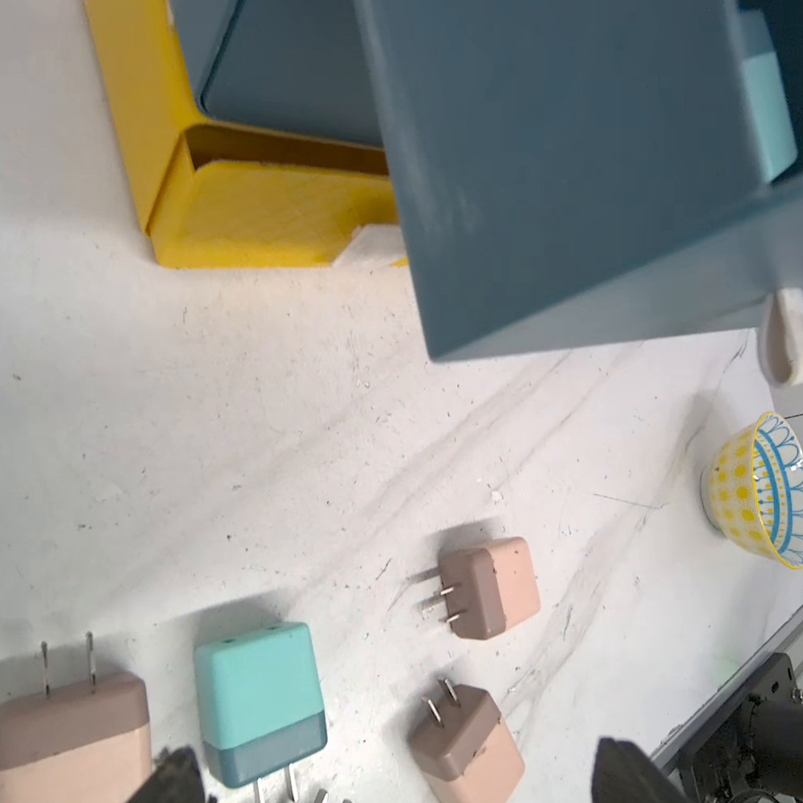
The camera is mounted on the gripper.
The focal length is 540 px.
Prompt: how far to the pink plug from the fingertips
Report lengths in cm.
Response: 12.9 centimeters

